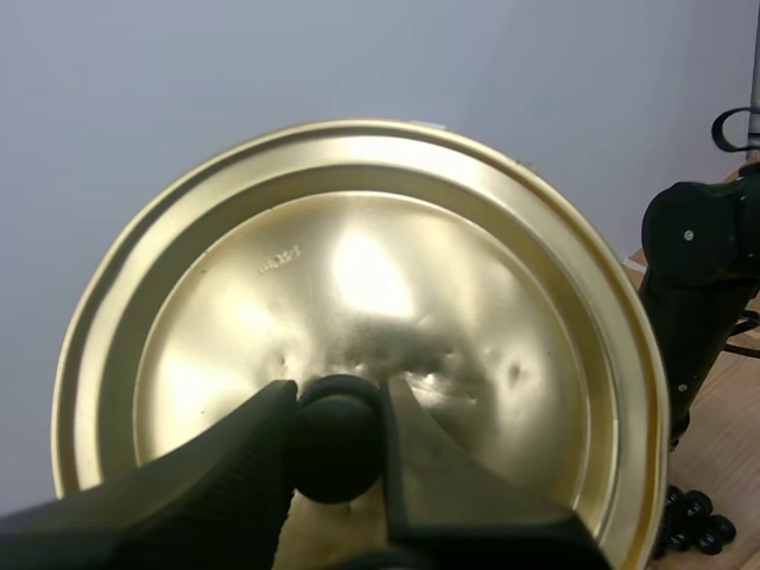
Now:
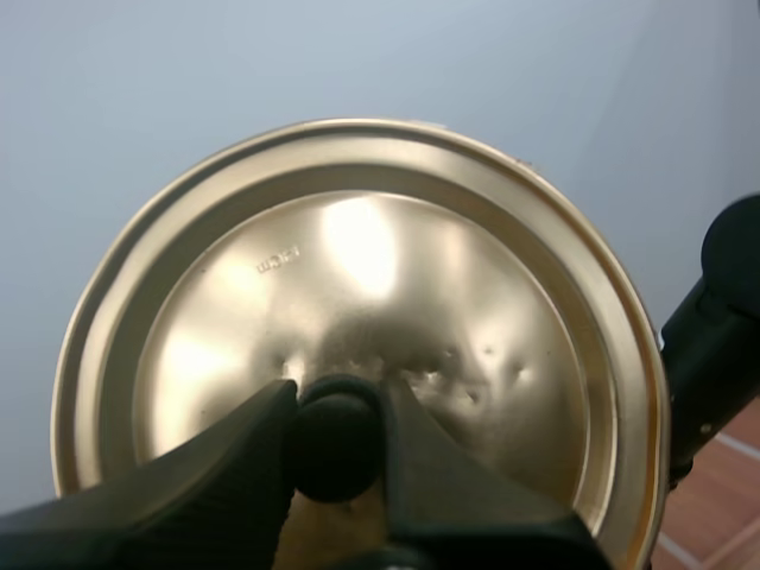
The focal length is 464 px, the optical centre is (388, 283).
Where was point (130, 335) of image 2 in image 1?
moved
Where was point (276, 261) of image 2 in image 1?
moved
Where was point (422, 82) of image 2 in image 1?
out of view
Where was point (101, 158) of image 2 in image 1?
out of view
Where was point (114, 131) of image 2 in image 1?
out of view
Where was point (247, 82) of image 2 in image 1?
out of view
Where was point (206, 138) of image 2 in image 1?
out of view
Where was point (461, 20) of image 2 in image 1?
out of view
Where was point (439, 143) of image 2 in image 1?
moved
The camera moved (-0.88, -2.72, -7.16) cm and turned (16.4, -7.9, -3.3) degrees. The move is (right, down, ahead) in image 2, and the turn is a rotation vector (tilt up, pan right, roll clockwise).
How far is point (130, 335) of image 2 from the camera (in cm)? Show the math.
Match in image 1: it moved, so can't triangulate
Depth by eye ≈ 14.1 cm
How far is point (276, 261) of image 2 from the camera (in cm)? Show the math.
Match in image 1: it moved, so can't triangulate
Depth by eye ≈ 14.5 cm
